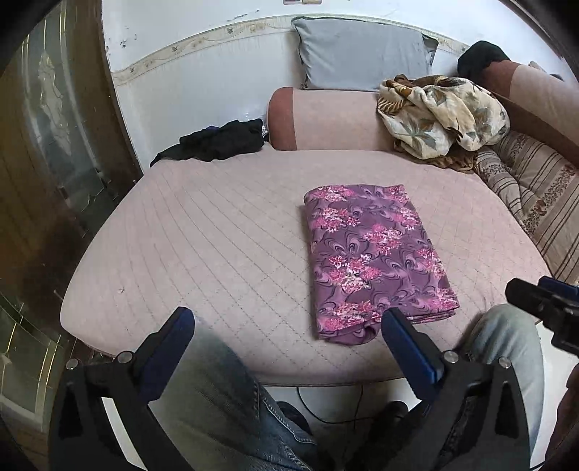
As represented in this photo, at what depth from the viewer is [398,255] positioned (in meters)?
0.317

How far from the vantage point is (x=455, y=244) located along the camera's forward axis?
36.3 cm

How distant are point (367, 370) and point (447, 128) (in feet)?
2.347

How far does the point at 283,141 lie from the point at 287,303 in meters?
0.628

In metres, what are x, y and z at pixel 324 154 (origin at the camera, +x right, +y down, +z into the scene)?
(0.118, -0.291, 0.688)

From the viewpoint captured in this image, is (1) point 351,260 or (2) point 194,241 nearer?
(1) point 351,260

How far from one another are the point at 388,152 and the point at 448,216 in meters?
0.378

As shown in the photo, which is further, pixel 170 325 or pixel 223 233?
pixel 223 233

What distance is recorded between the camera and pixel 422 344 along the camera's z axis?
2.81 inches

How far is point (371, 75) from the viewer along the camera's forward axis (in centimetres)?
66.2

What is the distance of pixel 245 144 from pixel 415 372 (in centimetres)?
77.5

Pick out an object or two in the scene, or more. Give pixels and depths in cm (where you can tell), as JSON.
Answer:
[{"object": "black garment", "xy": [216, 141], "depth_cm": 68.6}, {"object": "pink bolster", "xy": [325, 120], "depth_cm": 69.2}, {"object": "pink quilted bed", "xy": [216, 236], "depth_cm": 43.2}, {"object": "striped cushion", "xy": [535, 195]}, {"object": "grey pillow", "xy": [362, 54]}]

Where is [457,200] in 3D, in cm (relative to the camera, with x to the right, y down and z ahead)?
(45.2, -11.7, 46.5)

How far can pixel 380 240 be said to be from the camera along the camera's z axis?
33.6cm

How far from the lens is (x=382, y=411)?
1.491ft

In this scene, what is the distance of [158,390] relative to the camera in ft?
0.202

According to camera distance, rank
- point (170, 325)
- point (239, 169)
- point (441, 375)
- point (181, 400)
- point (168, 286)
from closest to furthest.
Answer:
point (441, 375) → point (170, 325) → point (181, 400) → point (168, 286) → point (239, 169)

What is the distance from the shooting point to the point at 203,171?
0.663 m
